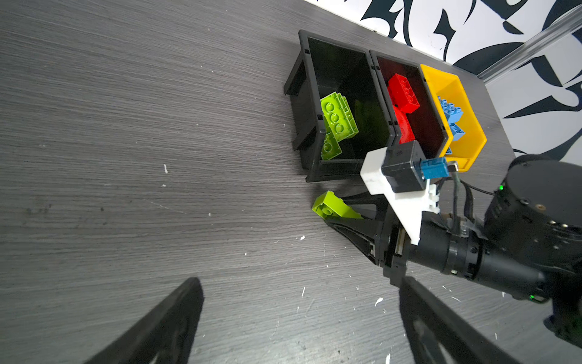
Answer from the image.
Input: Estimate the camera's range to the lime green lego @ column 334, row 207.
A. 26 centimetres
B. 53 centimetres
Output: A
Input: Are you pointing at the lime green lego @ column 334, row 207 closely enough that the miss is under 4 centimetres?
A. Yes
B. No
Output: B
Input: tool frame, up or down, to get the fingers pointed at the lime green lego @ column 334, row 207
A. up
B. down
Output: B
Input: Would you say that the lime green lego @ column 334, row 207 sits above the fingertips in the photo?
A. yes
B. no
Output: A
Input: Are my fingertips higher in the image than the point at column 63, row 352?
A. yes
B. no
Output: A
